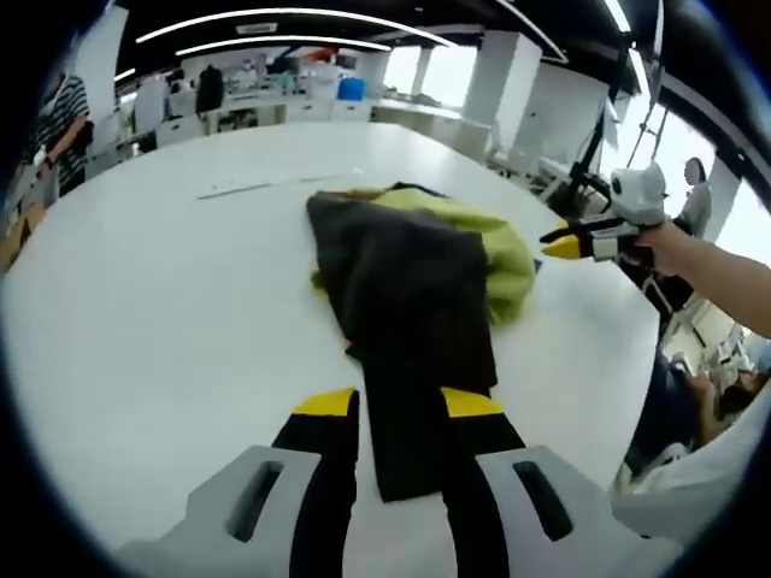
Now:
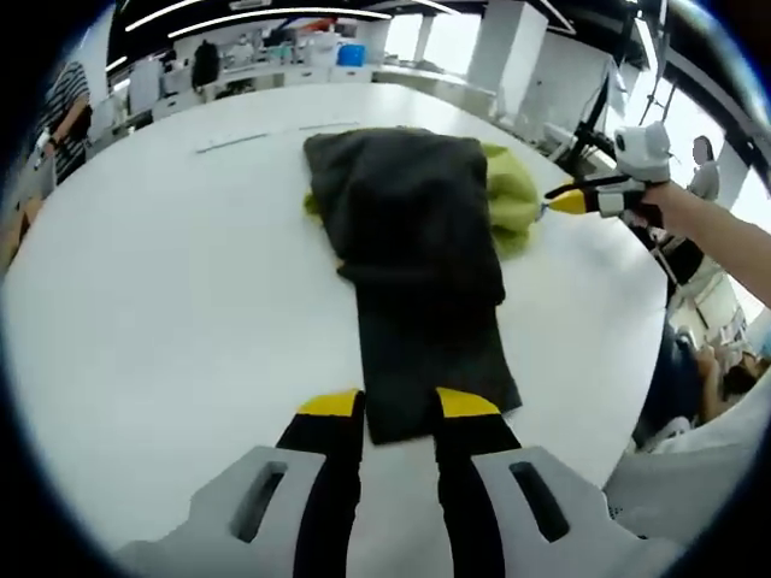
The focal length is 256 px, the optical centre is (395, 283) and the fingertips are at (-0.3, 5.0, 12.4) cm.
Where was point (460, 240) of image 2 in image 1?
[460, 337]
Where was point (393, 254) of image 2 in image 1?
[398, 342]
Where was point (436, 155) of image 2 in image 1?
[438, 253]
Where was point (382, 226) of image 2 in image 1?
[388, 319]
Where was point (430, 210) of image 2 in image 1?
[433, 304]
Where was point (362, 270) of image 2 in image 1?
[369, 353]
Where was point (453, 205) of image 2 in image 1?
[454, 304]
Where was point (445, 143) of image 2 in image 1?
[446, 241]
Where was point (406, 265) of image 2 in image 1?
[410, 353]
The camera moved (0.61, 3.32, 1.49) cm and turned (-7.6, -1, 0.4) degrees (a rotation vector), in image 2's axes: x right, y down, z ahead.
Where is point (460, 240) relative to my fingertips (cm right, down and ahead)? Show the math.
Match in image 1: (460, 337)
Lens distortion: small
With the camera's turn undone = (460, 337) rotated by (7.6, 1, -0.4) degrees = (464, 302)
Disparity in y = 302 − 240 = 62 px
Pixels from centre = 302 − 283 = 19 px
Depth = (focal length × move down − pixels from centre × move ahead) / disparity = (256 × 3.32 − 19 × 1.49) / 62 = (849.92 − 28.31) / 62 = 821.61 / 62 = 13.3 cm
Right of the camera = (x − centre x) × depth / focal length = (460 − 395) × 13.3 / 256 = 3.4 cm
Down from the camera = (y − centre y) × depth / focal length = (240 − 283) × 13.3 / 256 = -2.2 cm
Offset = (right, down, depth) − fingertips = (3.4, -2.2, 13.3) − (-0.3, 5.0, 12.4) = (3.7, -7.2, 0.9) cm
Is that point where the fingertips would close? no
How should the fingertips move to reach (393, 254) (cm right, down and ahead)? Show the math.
Match in image 1: (398, 342)
Lens distortion: small
With the camera's turn undone = (398, 342) rotated by (7.6, 1, -0.4) degrees = (403, 307)
Disparity in y = 307 − 254 = 53 px
Pixels from centre = 307 − 283 = 24 px
Depth = (focal length × move down − pixels from centre × move ahead) / disparity = (256 × 3.32 − 24 × 1.49) / 53 = (849.92 − 35.76) / 53 = 814.16 / 53 = 15.4 cm
Right of the camera = (x − centre x) × depth / focal length = (393 − 395) × 15.4 / 256 = -0.1 cm
Down from the camera = (y − centre y) × depth / focal length = (254 − 283) × 15.4 / 256 = -1.7 cm
Offset = (right, down, depth) − fingertips = (-0.1, -1.7, 15.4) − (-0.3, 5.0, 12.4) = (0.2, -6.7, 3.0) cm
Is that point where the fingertips would close? no
